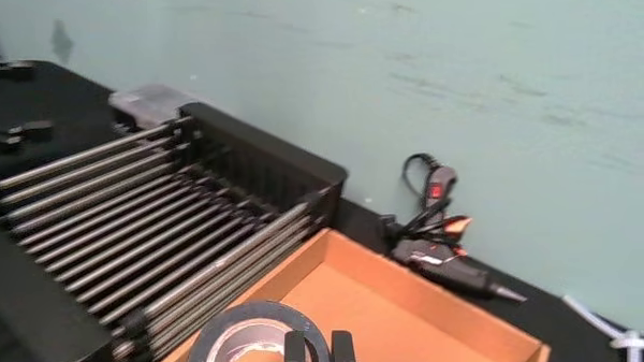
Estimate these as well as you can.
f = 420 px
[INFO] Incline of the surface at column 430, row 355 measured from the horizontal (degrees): 1 deg
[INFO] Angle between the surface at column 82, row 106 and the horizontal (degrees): 0 deg
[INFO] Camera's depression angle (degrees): 31 deg
